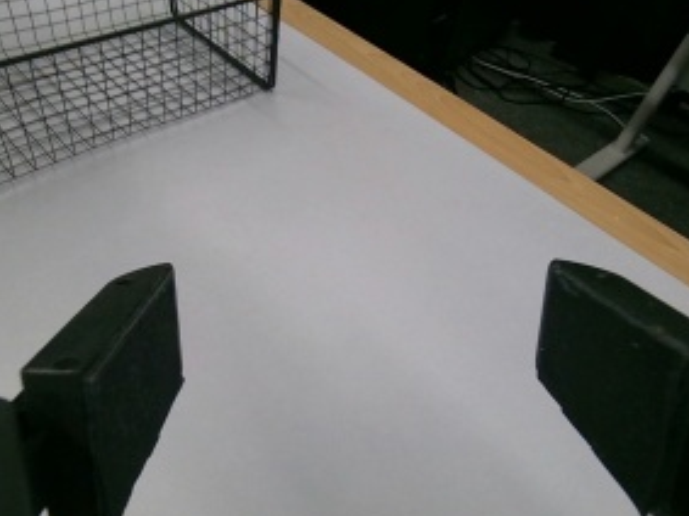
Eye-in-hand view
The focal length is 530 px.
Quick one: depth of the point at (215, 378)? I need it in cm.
25.4 centimeters

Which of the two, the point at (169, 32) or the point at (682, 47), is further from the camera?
The point at (682, 47)

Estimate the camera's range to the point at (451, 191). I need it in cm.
37.5 centimeters

